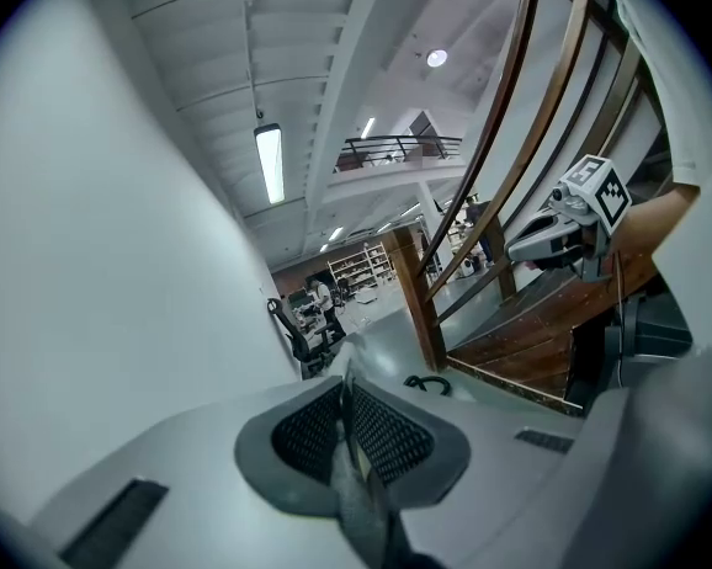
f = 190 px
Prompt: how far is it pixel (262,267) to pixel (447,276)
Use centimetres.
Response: 285.3 centimetres.

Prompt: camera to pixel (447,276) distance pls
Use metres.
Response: 1.095 metres.

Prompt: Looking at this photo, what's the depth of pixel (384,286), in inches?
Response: 244.7 inches.

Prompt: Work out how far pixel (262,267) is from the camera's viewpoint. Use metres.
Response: 2.944 metres.

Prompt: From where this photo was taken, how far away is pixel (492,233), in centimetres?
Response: 191.7 centimetres.

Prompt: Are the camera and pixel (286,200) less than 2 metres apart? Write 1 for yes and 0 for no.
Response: 0

